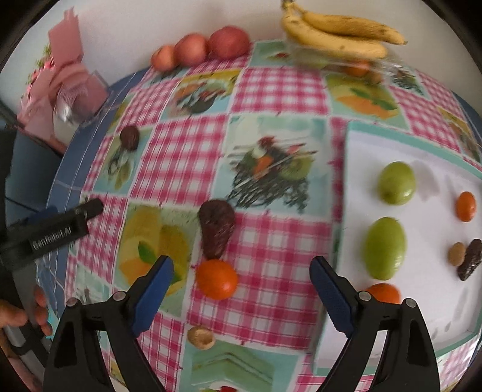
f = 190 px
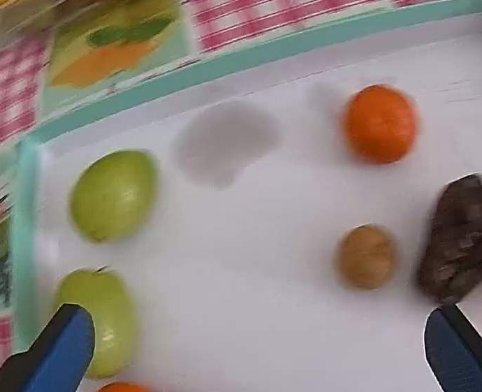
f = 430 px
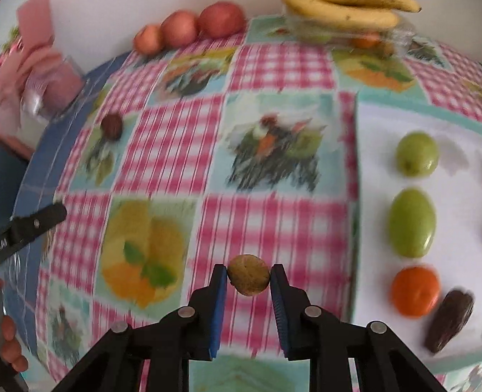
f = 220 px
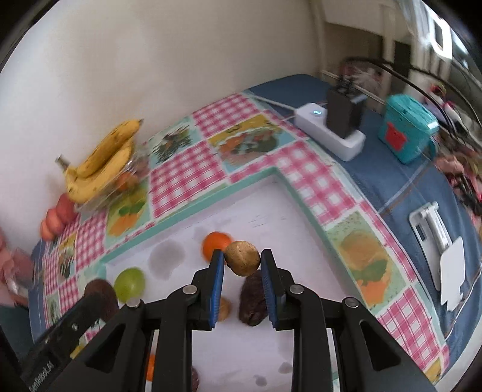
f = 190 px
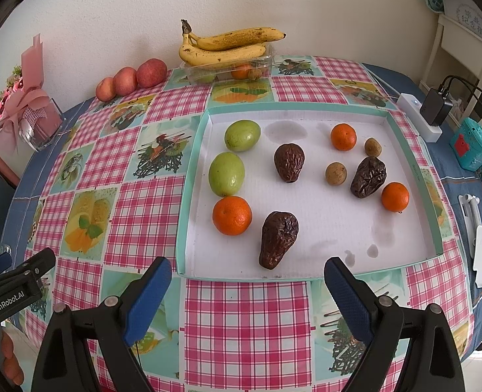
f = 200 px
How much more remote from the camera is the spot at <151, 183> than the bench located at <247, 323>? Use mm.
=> 94 millimetres.
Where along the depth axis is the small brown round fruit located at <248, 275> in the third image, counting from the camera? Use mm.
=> 108 millimetres.
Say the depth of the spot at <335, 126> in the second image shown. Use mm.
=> 208 millimetres.
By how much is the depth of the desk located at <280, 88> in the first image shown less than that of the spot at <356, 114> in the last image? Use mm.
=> 51 millimetres.
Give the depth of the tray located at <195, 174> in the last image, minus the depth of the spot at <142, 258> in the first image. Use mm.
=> 44 millimetres.
